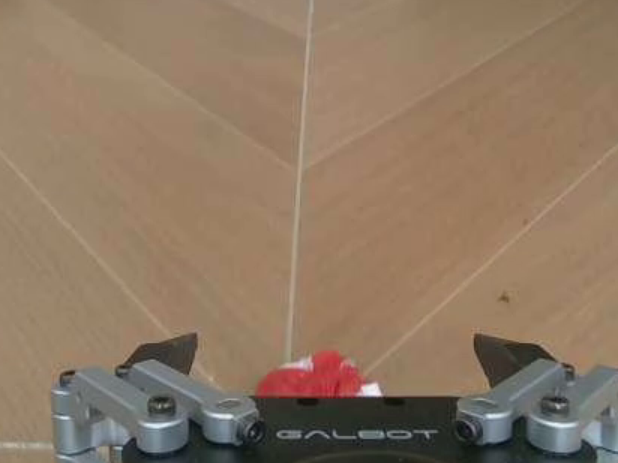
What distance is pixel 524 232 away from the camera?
33.1 cm

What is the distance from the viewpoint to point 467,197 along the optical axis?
0.351 m

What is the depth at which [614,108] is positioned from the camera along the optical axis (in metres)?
0.412

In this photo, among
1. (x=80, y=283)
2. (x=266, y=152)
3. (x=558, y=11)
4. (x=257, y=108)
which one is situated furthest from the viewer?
(x=558, y=11)

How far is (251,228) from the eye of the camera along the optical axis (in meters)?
0.336

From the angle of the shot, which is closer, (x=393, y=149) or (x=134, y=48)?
(x=393, y=149)

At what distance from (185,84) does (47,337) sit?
22.4 cm

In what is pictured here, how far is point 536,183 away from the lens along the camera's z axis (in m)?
0.358

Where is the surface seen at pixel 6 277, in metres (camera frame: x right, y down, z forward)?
(-0.161, 0.025, 0.311)

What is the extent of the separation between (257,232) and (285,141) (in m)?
0.084

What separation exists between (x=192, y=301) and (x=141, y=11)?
1.095 ft

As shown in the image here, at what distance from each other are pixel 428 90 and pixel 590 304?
7.98 inches

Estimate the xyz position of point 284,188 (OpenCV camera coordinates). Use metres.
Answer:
(-0.015, -0.027, 0.358)

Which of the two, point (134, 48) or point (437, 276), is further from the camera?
point (134, 48)

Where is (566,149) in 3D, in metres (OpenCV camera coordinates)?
(0.168, -0.054, 0.381)

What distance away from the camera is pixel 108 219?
34.1cm

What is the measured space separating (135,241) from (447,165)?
0.195 meters

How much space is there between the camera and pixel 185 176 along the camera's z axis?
366 millimetres

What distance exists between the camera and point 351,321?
0.963ft

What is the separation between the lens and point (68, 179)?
1.197 ft

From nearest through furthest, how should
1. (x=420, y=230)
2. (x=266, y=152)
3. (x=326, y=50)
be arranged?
(x=420, y=230), (x=266, y=152), (x=326, y=50)

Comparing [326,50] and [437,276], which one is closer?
[437,276]

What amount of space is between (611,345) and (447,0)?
1.213 feet
